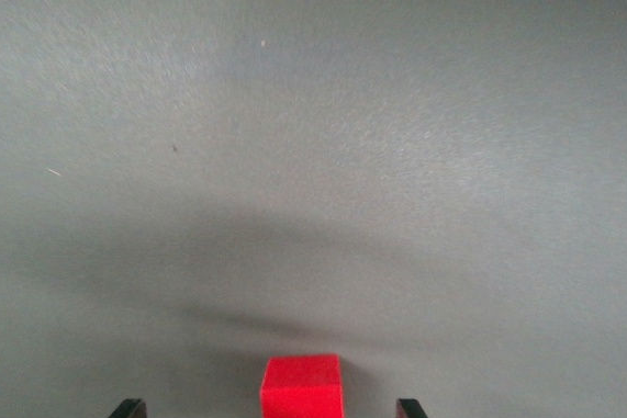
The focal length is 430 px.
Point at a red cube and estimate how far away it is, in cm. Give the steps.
Position in the image: (304, 407)
Opposite edges: (261, 411), (343, 406)
Apparent span = √((343 − 261)² + (411 − 406)²) = 82 px
Physical span ≈ 3.5 cm
Depth = focal length × physical span ÷ apparent span = 430 × 3.5 ÷ 82 = 18.4 cm
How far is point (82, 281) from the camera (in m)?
0.215
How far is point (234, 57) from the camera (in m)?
0.195
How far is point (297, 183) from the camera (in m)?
0.203
